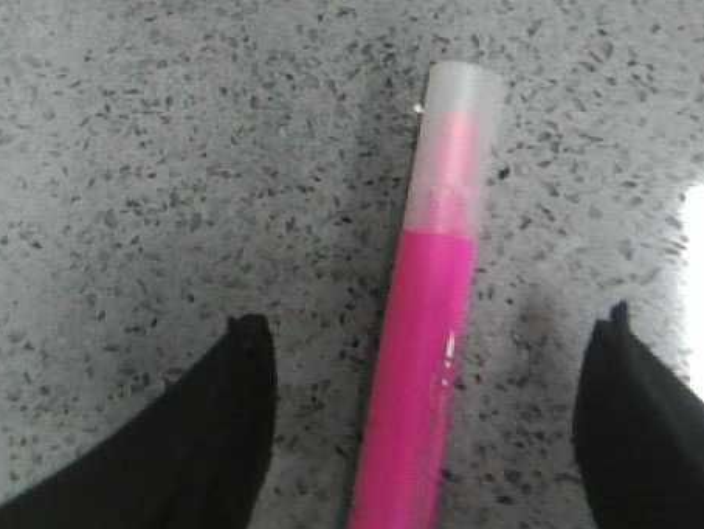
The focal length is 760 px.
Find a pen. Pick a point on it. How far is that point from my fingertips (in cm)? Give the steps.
Where the fingertips would meet: at (427, 372), depth ≈ 11.6 cm
Pen: at (433, 280), depth ≈ 14.8 cm
Ahead = object depth - fingertip depth = 14.8 - 11.6 = 3.2 cm
Right of the fingertips ≈ 0.1 cm
Down from the fingertips ≈ -0.9 cm
Distance = √(ahead² + right² + down²) = √(3.2² + 0.1² + (-0.9)²) = 3.3 cm
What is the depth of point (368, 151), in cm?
16.7
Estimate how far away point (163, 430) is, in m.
0.080
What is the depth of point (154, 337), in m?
0.167
